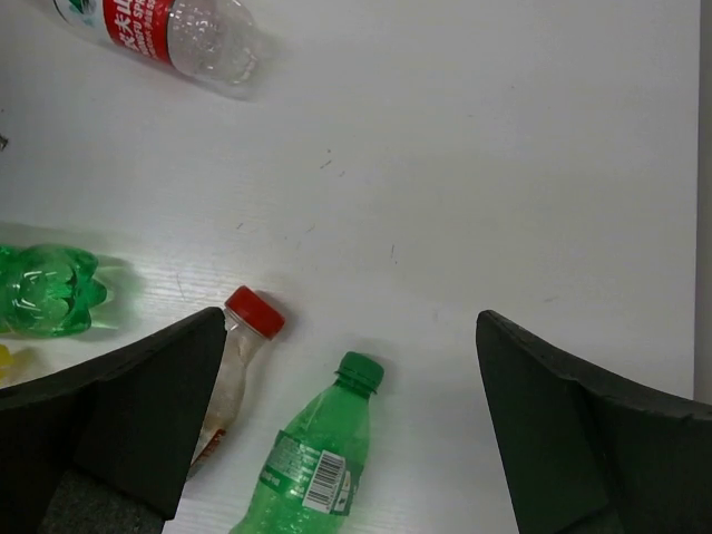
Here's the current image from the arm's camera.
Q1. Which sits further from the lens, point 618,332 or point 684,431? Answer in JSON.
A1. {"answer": "point 618,332"}

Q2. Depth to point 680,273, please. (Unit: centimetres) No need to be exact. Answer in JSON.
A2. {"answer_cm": 33}

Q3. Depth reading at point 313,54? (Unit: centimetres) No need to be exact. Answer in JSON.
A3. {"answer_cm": 35}

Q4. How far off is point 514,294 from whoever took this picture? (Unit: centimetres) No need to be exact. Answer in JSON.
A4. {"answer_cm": 32}

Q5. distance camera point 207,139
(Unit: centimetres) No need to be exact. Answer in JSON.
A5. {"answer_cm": 34}

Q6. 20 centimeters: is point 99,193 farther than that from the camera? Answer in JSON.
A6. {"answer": true}

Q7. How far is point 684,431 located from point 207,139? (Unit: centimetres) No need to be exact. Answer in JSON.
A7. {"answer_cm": 35}

